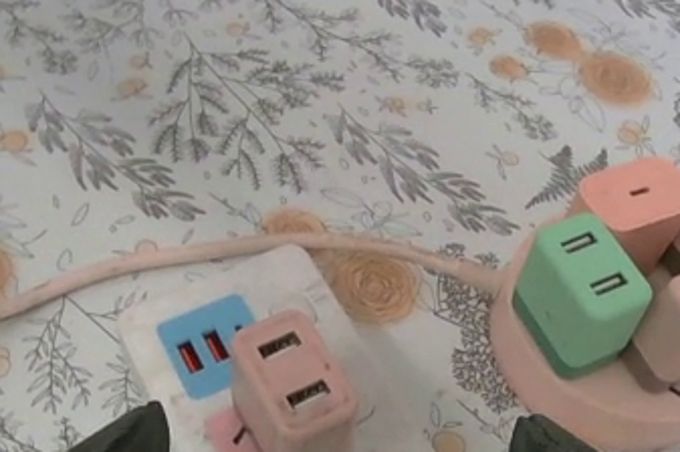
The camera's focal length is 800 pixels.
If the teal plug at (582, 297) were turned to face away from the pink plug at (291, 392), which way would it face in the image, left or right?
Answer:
Right.
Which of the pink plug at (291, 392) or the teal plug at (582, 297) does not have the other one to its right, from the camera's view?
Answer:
The teal plug.
